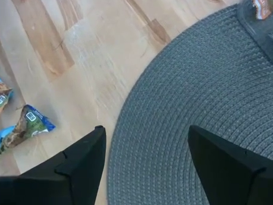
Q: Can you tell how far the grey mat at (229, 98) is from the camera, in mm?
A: The grey mat at (229, 98) sits about 187 millimeters away.
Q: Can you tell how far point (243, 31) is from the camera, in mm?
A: Point (243, 31) sits about 193 millimeters away.
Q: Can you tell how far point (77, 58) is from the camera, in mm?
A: Point (77, 58) sits about 243 millimeters away.
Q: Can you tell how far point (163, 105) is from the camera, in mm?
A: Point (163, 105) sits about 204 millimeters away.
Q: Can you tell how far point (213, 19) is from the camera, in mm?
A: Point (213, 19) sits about 203 millimeters away.
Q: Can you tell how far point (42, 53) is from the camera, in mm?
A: Point (42, 53) sits about 260 millimeters away.
